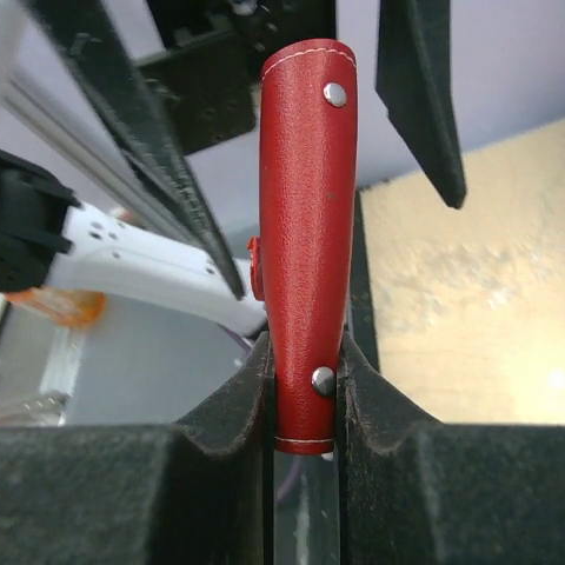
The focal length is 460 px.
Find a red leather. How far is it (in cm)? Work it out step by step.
Pixel: (300, 200)
Endpoints: (285, 451), (316, 39)
Size in pixels = √((316 − 285)² + (451 − 39)²) = 413 px
Actual size ≈ 10.5 cm
Distance from the camera = focal length × actual size ÷ size in pixels = 460 × 10.5 ÷ 413 = 11.7 cm
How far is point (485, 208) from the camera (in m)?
0.588
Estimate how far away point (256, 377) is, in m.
0.102
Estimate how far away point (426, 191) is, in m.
0.648
